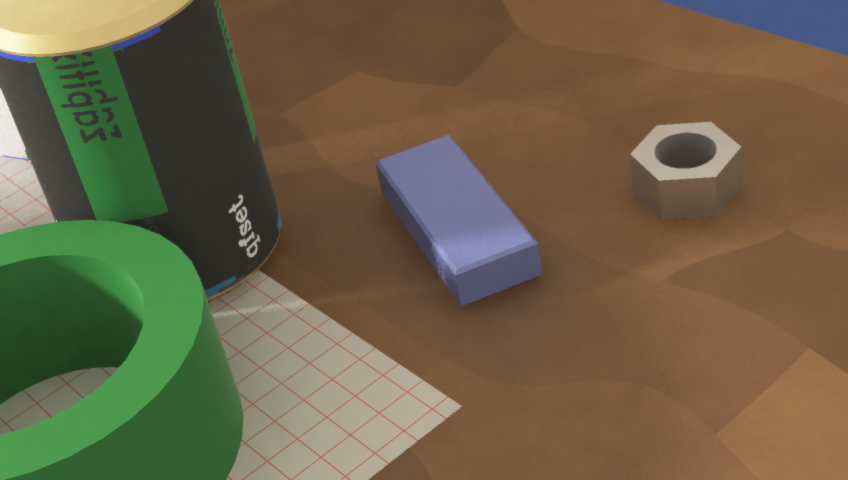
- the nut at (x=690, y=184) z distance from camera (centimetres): 45.5
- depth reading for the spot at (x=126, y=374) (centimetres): 37.5
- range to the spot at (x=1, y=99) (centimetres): 54.1
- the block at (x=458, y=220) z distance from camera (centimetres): 45.8
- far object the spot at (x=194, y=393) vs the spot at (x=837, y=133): spot at (x=837, y=133)
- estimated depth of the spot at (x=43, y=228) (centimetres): 43.5
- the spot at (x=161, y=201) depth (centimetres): 43.7
